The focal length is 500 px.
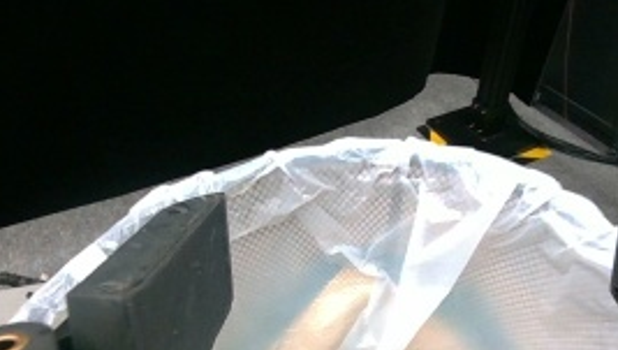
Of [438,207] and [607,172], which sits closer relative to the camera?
[438,207]

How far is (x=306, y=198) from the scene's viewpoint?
0.235m

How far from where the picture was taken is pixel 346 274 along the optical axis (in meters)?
0.261

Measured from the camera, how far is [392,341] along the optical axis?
25.6 centimetres

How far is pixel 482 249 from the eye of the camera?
226 mm

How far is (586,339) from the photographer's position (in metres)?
0.202

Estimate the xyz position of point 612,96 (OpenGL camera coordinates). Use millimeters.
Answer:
(986, 258, -1525)

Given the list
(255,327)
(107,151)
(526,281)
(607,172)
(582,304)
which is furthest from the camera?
(607,172)

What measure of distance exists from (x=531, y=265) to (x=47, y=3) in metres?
0.715

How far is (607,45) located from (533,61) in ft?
0.867

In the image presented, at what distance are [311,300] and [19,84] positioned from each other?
2.144ft

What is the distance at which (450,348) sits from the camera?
272 millimetres

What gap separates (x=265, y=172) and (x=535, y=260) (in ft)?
0.416

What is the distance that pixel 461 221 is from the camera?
0.221 metres

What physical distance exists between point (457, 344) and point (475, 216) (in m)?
0.092

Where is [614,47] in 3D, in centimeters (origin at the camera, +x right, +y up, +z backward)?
(94.6, 39.7, -145.2)

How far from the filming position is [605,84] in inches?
60.16

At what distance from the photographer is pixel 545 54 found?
5.361 ft

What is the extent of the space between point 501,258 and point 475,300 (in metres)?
0.033

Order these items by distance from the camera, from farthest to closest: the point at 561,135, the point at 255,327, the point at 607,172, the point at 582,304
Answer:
the point at 561,135 → the point at 607,172 → the point at 255,327 → the point at 582,304

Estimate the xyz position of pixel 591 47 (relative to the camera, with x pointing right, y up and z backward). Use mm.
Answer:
(905, 411, -1514)

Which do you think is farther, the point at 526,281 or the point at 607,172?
the point at 607,172
